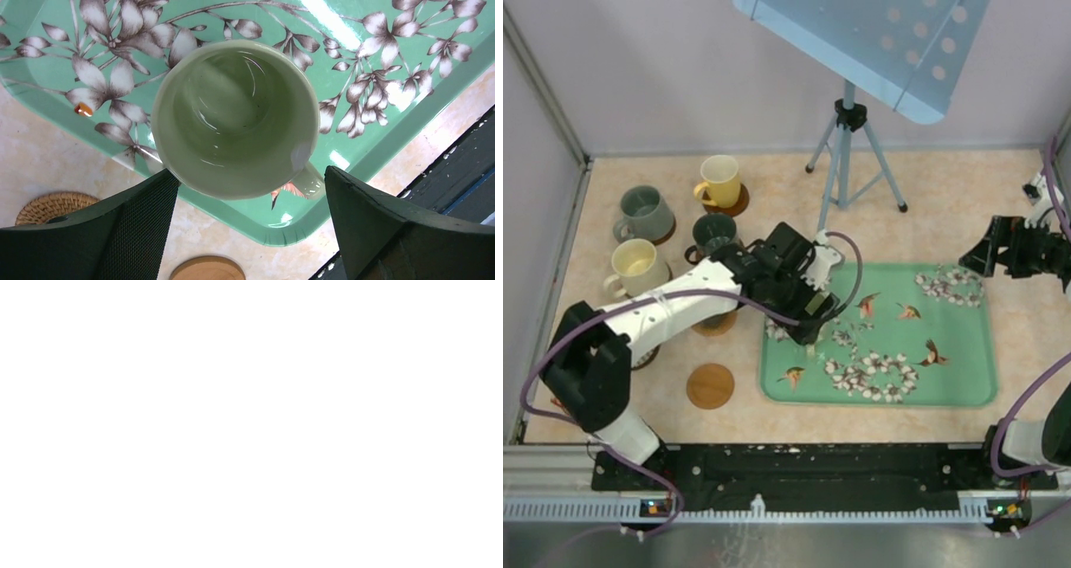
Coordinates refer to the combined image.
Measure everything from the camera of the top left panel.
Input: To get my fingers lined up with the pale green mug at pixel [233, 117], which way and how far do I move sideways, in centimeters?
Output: Roughly 1.3 centimeters left for the pale green mug at pixel [233, 117].
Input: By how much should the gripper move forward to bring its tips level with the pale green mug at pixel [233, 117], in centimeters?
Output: 5.2 centimeters forward.
